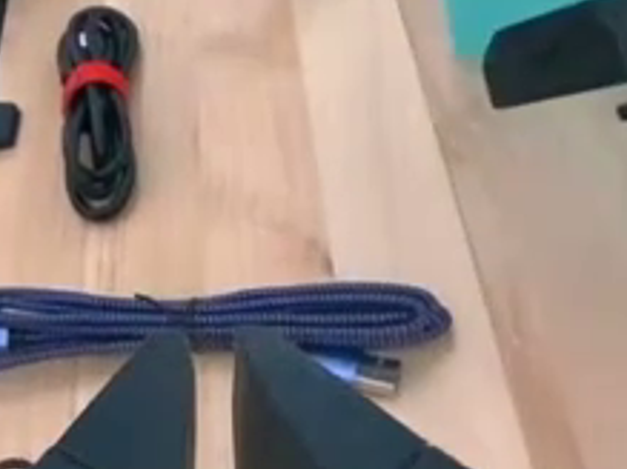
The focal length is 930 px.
The spot at <290, 444> is how far from the camera?
8.3 cm.
The spot at <585, 341> — depth?
30.6 cm.
I want to know how far the spot at <184, 433> is from the camera.
7.9 cm.
Between the spot at <407, 38> and the spot at <508, 318>, which is at greater depth?
The spot at <407, 38>.
What's the as-the-crow-flies distance from the spot at <407, 38> to the spot at <522, 230>?
11.6 cm.
What distance is the spot at <27, 187> from the camera at?
38.8 cm.
What's the range from the camera to the spot at <522, 230>?
33.7 cm.
Measure the straight-line distance from the spot at <27, 187> to the spot at <290, 444>.
33.0 cm.
